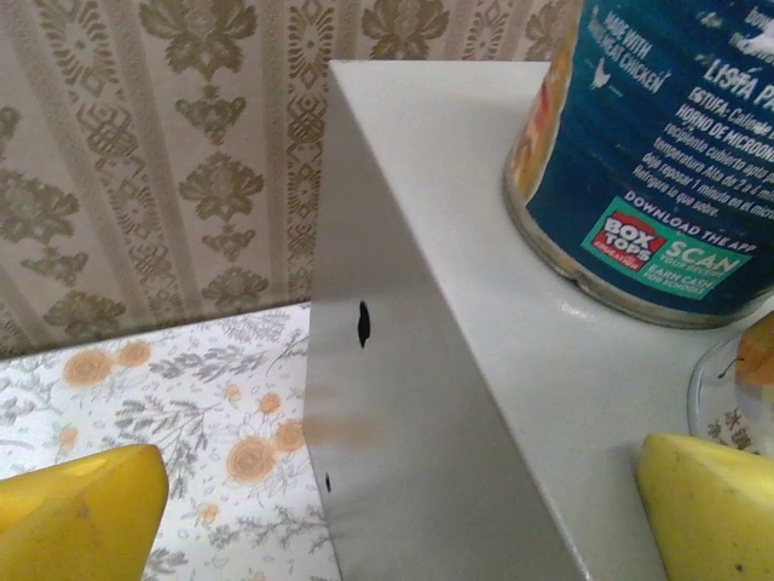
<question>For someone facing the lens head-on, which arm, right or left, could reach the greenish label at (665, 257) without crossing their body?</question>
<answer>left</answer>
<question>Suppose the image is a map with north at the top. Is the blue can at (641, 168) north of the greenish label at (665, 257)?</question>
<answer>yes</answer>
<question>To slip past the blue can at (641, 168) without contact, should the gripper travel along the right or left part of the frame?</question>
<answer>left</answer>
